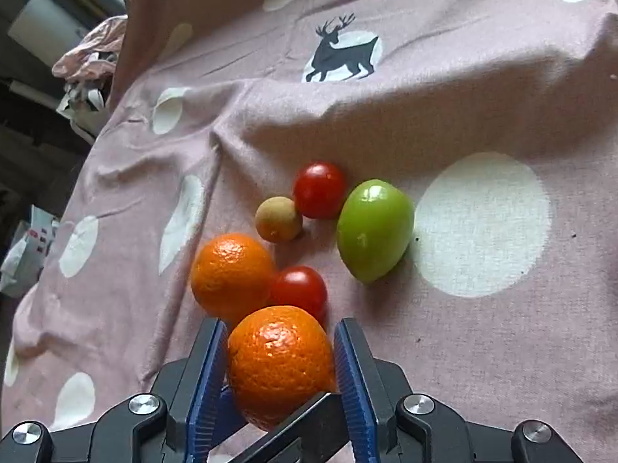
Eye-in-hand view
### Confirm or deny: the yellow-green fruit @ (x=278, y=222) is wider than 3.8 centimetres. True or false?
False.

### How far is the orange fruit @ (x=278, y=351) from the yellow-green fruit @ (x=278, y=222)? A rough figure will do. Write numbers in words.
Ten centimetres.

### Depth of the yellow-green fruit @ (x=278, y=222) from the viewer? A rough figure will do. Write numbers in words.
Twenty-two centimetres.

